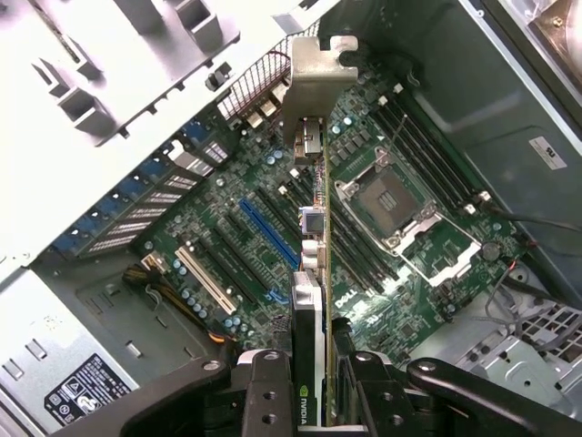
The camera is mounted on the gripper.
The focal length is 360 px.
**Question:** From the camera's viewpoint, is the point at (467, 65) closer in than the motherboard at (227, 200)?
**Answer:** yes

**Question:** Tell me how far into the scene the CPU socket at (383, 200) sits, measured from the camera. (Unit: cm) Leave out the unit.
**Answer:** 37.7

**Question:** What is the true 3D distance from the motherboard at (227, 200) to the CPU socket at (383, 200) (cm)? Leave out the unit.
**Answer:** 16.3

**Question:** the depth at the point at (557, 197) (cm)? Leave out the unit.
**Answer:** 30.0

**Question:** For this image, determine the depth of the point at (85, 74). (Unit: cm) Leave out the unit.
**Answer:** 36.9

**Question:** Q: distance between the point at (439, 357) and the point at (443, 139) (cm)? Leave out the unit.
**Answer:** 24.1

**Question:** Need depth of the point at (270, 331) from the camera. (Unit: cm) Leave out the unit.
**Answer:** 38.2

